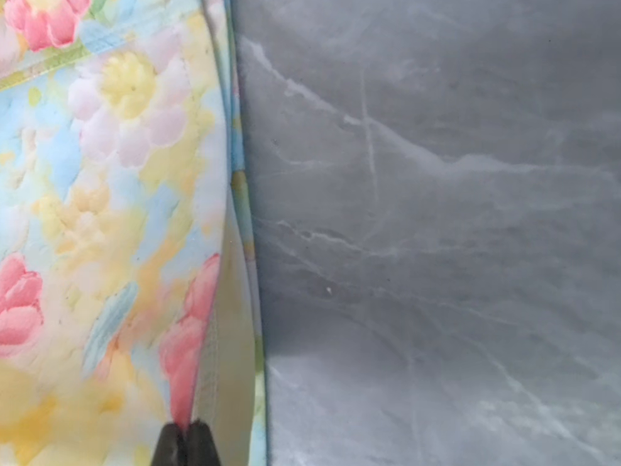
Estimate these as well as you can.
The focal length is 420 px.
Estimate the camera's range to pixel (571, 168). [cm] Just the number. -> 13
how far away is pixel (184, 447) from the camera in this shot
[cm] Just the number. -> 8
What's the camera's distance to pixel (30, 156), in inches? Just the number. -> 6
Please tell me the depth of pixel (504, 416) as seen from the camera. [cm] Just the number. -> 14
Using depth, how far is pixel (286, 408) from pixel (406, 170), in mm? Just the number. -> 79
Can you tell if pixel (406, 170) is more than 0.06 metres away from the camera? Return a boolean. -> true
